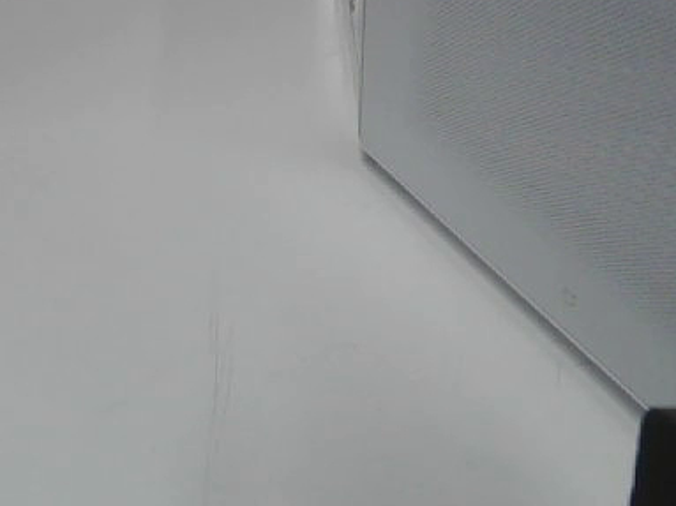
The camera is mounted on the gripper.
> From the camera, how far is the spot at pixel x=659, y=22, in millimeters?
Approximately 322 mm.
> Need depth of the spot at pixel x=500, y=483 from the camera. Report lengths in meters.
Approximately 0.399 m.
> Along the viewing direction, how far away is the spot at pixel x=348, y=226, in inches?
Approximately 20.2 in.
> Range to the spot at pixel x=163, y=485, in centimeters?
Approximately 40.0 cm.
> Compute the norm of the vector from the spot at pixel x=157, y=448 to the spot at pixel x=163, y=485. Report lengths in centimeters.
Approximately 2.0 cm.
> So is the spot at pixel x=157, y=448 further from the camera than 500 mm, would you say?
No.
